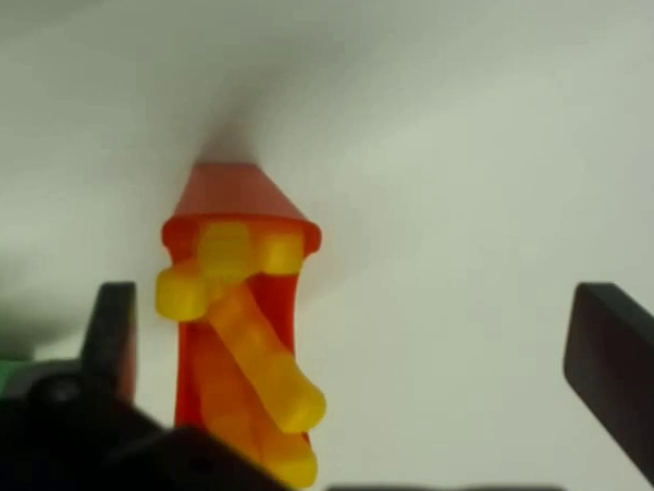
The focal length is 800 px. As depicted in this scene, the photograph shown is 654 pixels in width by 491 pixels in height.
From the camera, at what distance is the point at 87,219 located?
245mm

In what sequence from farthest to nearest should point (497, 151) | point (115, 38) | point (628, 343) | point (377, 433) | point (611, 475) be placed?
point (611, 475)
point (377, 433)
point (497, 151)
point (115, 38)
point (628, 343)

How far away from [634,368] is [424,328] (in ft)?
0.443

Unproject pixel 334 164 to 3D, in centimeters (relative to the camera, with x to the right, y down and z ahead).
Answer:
(0.2, -2.5, 25.3)

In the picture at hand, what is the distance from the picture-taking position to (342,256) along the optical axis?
26.5cm

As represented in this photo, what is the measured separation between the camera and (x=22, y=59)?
0.224 m

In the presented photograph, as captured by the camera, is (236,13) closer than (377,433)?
Yes

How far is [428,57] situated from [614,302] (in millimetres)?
114

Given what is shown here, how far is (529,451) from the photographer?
305 mm

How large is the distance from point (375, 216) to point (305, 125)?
0.125 ft

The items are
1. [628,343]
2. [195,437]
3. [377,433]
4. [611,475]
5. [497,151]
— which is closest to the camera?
[195,437]

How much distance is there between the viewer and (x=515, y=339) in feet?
0.943

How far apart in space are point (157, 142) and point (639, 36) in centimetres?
14.7

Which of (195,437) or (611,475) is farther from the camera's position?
(611,475)

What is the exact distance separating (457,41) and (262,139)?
0.211 ft

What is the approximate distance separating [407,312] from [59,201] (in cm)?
12.1

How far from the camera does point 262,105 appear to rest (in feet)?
0.794

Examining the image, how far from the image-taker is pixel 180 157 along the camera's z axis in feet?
0.798

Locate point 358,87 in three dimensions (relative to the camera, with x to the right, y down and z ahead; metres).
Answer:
(0.009, -0.048, 0.245)

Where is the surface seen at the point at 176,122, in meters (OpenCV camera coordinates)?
(-0.046, -0.038, 0.239)

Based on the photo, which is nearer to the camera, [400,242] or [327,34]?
[327,34]

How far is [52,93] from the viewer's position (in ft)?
0.752

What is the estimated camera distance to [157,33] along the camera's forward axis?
0.749 ft
